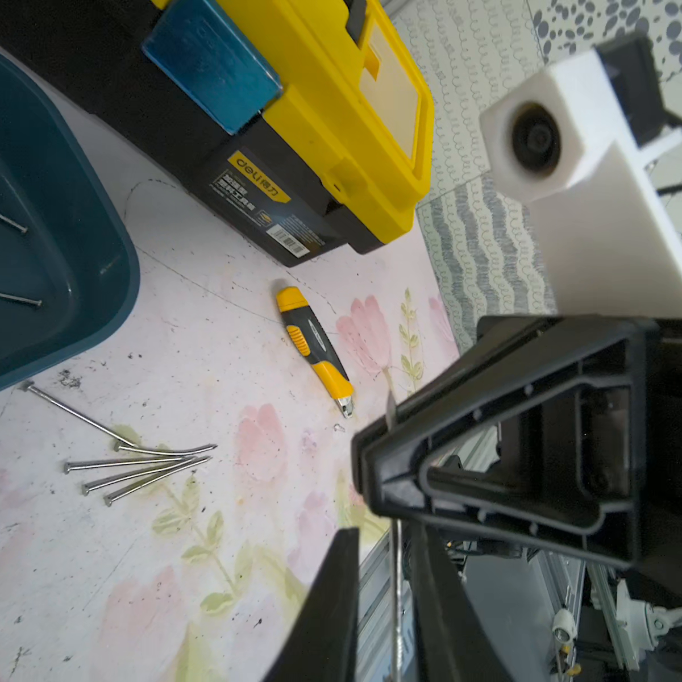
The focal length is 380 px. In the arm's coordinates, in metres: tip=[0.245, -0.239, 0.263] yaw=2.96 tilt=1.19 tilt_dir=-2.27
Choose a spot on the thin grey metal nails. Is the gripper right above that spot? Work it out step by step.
Thin grey metal nails: pixel (130, 462)
Spot straight below the gripper: (77, 545)
Offset right in the picture ≈ 0.015 m
Offset up in the picture ≈ 0.047 m
Picture right, in the arm's axes = (cos(yaw), sin(yaw)) = (cos(2.96), sin(2.96)) = (-0.984, 0.181)
Picture up, in the arm's axes = (-sin(yaw), cos(yaw)) = (-0.181, -0.984)
Move = offset right × picture right + offset up × picture up = 0.015 × (-0.984, 0.181) + 0.047 × (-0.181, -0.984) = (-0.023, -0.044) m
Goal = tip + move = (0.245, -0.239) + (-0.023, -0.044) = (0.222, -0.283) m
Length of the move = √((-0.023)² + (-0.044)²) = 0.050 m
Lined up (within 0.02 m)? 0.050 ≥ 0.02, so no
